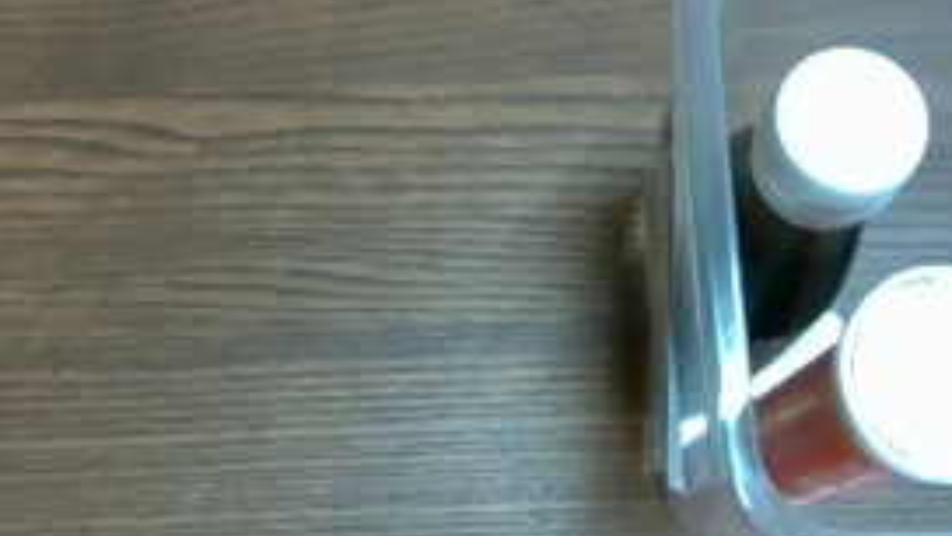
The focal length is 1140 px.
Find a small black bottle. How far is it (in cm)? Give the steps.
Pixel: (831, 148)
Edge pixels: (732, 147), (858, 224)
Span in pixels = sqrt((858 - 732)**2 + (224 - 147)**2) = 148 px
Physical span ~ 2.9 cm
Depth = focal length * physical span / span in pixels = 1140 * 2.9 / 148 = 22.3 cm
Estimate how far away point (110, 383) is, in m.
0.302
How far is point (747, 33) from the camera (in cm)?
25.3
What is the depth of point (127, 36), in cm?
32.3
